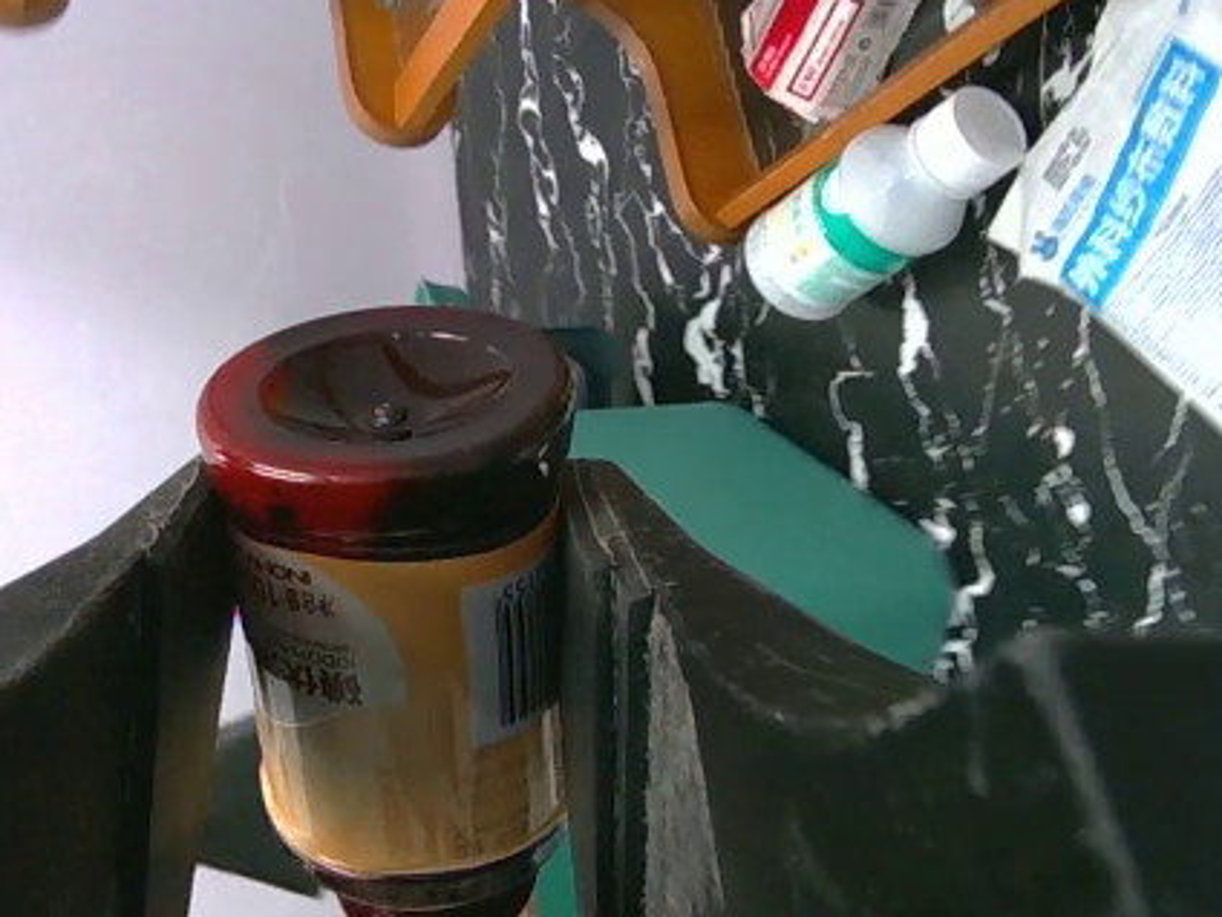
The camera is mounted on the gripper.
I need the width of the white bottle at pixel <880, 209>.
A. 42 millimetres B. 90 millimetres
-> A
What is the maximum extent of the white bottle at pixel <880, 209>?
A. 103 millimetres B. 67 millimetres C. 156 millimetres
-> A
